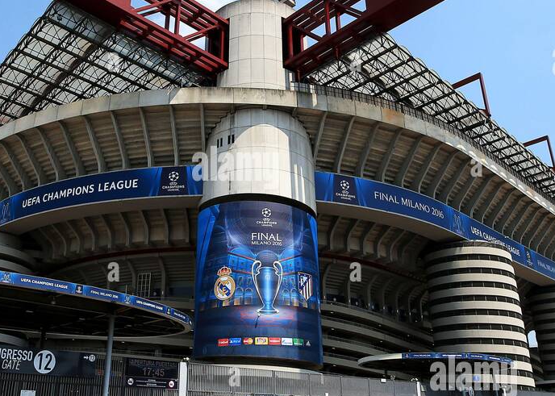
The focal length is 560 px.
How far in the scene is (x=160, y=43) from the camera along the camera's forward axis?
130 feet

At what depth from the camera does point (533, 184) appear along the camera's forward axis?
66504mm

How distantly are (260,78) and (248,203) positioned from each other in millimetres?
10966

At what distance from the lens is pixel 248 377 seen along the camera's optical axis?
90.0 ft

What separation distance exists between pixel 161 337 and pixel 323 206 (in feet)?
57.2

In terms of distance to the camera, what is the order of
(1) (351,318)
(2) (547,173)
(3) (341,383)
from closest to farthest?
(3) (341,383)
(1) (351,318)
(2) (547,173)

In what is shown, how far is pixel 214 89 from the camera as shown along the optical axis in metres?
41.4

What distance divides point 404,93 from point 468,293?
18628mm

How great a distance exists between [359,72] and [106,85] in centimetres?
2065

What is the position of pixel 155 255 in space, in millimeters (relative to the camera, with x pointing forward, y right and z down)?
(47551, -10583, 4931)

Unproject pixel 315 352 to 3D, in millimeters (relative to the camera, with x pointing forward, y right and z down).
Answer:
(36629, 2443, 10039)

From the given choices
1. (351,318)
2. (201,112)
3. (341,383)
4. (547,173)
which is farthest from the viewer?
(547,173)

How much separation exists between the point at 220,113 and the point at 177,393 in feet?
76.2

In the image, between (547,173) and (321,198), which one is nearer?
(321,198)

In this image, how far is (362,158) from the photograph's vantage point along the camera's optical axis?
46584mm

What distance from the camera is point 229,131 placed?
136 feet

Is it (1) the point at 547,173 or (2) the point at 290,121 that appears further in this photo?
(1) the point at 547,173

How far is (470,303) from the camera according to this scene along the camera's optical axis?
51172mm

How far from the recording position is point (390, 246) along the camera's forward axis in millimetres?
52601

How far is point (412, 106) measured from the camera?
51496 millimetres

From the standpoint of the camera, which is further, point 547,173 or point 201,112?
point 547,173

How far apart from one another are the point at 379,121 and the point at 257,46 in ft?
37.0

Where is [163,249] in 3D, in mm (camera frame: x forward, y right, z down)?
(46932, -9748, 4381)
